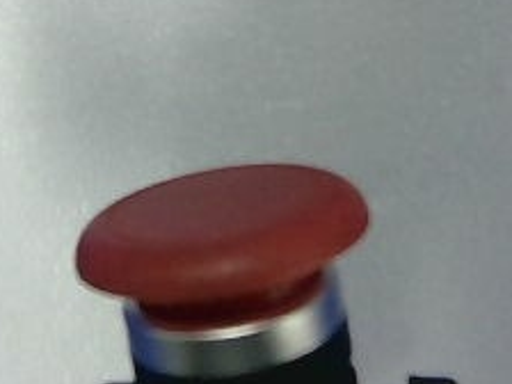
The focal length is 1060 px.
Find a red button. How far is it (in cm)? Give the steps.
Position in the image: (216, 248)
Edge pixels: (78, 270), (366, 222)
Size in pixels = sqrt((366 - 78)^2 + (270 - 222)^2) = 292 px
Physical size: about 4.1 cm
Depth = focal length * physical size / size in pixels = 1060 * 4.1 / 292 = 14.9 cm
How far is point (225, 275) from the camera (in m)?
0.138
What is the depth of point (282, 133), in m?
0.226
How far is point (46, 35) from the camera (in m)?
0.225
